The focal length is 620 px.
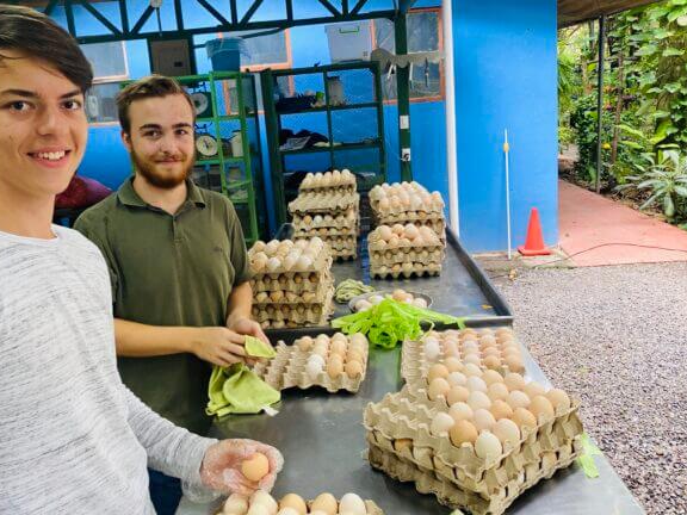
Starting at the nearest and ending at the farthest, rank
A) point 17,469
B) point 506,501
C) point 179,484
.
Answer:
point 17,469 → point 506,501 → point 179,484

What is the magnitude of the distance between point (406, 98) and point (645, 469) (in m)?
6.35

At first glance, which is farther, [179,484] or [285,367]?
[285,367]

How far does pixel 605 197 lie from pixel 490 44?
616cm

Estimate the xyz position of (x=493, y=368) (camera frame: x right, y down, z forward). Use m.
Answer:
(0.63, 0.47, 2.64)

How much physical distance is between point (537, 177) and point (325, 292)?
7515mm

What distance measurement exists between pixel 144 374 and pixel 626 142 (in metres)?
13.6

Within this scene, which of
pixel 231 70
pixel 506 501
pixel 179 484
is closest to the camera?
pixel 506 501

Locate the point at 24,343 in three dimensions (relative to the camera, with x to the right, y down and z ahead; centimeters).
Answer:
(-62, 17, 117)

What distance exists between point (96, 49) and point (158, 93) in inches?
357

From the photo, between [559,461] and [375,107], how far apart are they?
8.74m

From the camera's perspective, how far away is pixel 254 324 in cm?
256

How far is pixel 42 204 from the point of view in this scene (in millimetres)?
1303

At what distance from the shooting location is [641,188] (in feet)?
45.3

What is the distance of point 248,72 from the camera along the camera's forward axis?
9869 mm

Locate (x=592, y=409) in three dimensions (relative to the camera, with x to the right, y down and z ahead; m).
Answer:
(2.07, 1.27, 5.28)

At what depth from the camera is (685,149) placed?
13.5 metres

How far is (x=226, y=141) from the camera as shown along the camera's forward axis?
30.8 ft

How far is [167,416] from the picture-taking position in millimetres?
2481

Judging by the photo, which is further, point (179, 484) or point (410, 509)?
point (179, 484)

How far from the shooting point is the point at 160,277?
2.46 m

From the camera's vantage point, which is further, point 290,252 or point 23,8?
point 290,252

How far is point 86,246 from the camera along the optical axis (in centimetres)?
149
